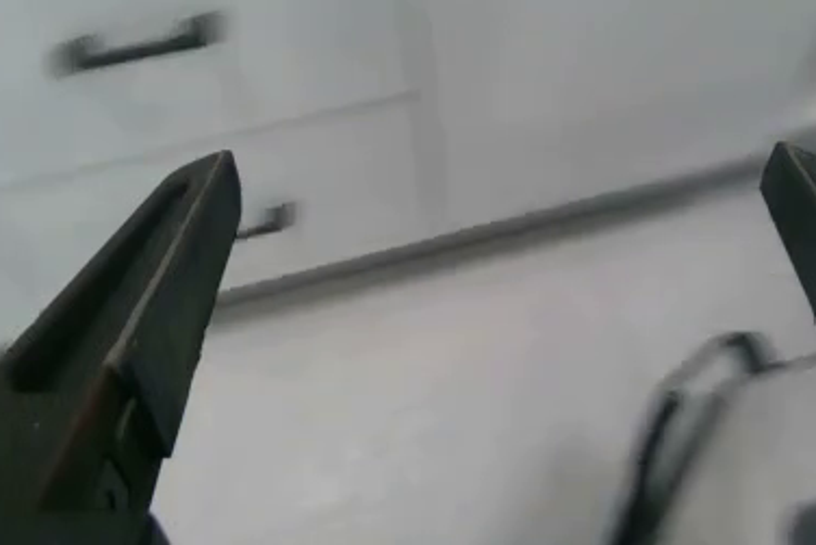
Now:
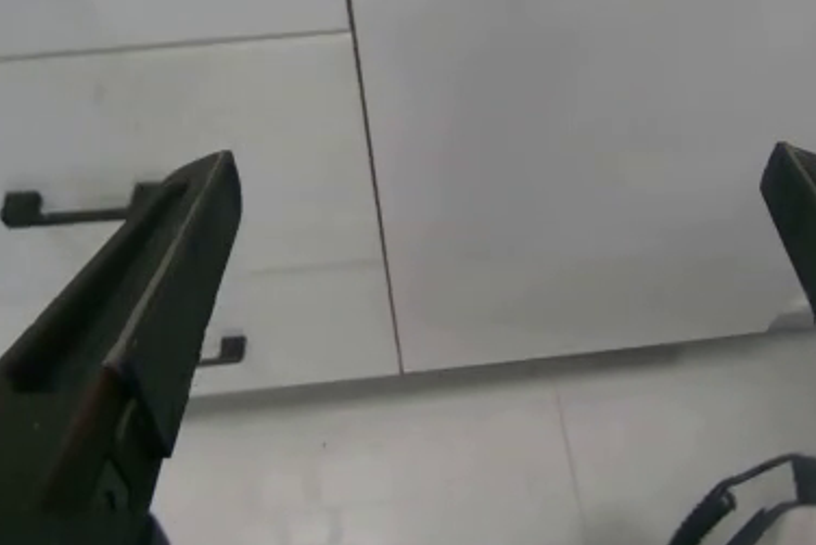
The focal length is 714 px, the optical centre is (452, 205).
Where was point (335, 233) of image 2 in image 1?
[365, 69]
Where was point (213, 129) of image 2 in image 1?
out of view
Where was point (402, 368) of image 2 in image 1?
[430, 232]
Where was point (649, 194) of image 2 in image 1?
out of view
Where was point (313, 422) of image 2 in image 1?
[348, 310]
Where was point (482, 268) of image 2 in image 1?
[501, 99]
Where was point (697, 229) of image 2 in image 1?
[692, 35]
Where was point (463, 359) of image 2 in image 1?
[486, 214]
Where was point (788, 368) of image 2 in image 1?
hidden
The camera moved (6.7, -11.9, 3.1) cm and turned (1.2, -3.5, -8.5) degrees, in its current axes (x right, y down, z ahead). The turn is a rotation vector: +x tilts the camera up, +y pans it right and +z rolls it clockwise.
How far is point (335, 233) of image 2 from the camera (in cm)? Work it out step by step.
Match in image 1: (365, 69)
Lens distortion: small
With the camera's turn undone = (365, 69) rotated by (-1.2, 3.5, 8.5) degrees = (429, 77)
Parallax in y = 77 − 233 = -156 px
Pixels from centre = 77 − 205 = -128 px
Depth = (focal length × move down − pixels from centre × move ahead) ÷ parallax = (714 × (-11.9) − (-128) × 3.1) ÷ (-156) = (-8496.6 − (-396.8)) ÷ (-156) = -8099.8 ÷ (-156) = 51.9 cm
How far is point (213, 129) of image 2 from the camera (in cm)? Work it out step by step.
Match in image 1: out of view, so can't triangulate
Depth ≈ 42.4 cm
